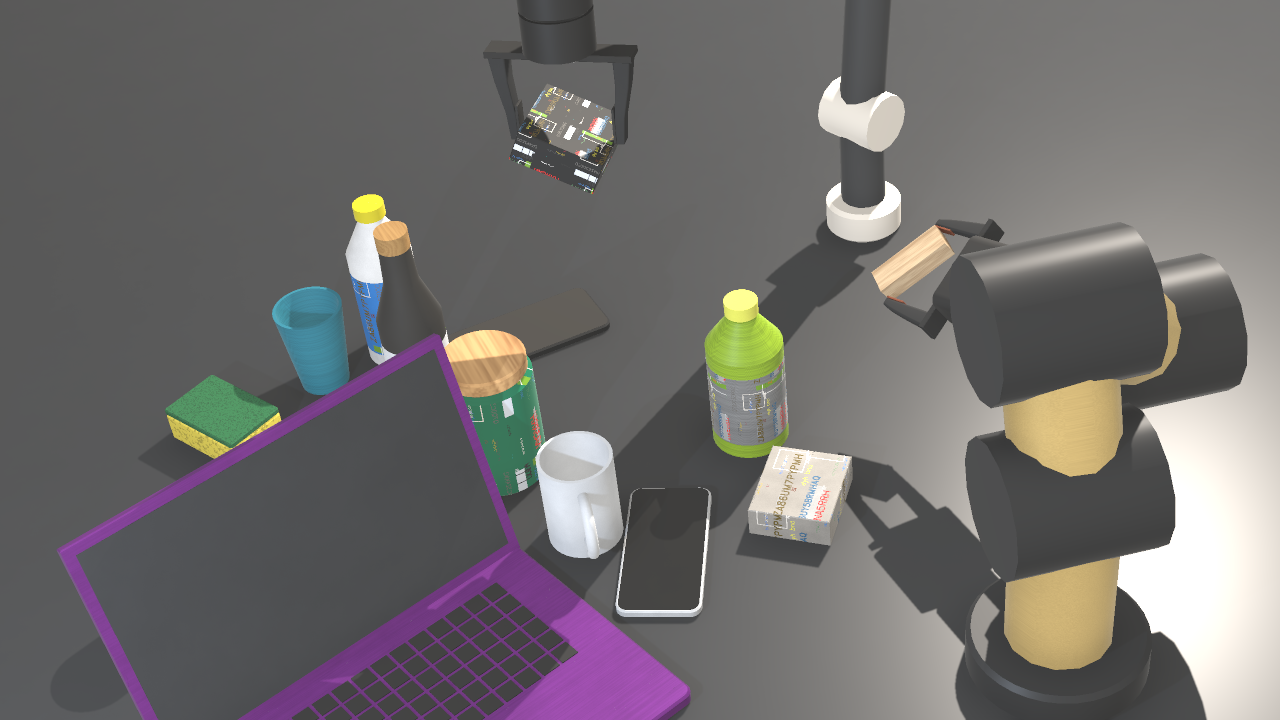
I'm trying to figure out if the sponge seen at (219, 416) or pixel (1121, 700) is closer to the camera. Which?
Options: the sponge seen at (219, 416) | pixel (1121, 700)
pixel (1121, 700)

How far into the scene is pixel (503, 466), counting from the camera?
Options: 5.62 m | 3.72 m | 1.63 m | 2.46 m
1.63 m

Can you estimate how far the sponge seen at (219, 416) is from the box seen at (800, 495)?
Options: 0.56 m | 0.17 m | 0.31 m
0.56 m

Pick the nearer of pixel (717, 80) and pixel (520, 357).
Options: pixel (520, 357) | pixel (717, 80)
pixel (520, 357)

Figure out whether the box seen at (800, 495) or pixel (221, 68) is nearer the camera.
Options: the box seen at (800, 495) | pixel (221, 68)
the box seen at (800, 495)

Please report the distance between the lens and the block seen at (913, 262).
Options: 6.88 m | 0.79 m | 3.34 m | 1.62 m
1.62 m

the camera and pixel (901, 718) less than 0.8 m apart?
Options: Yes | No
No

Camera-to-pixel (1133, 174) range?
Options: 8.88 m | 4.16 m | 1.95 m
1.95 m

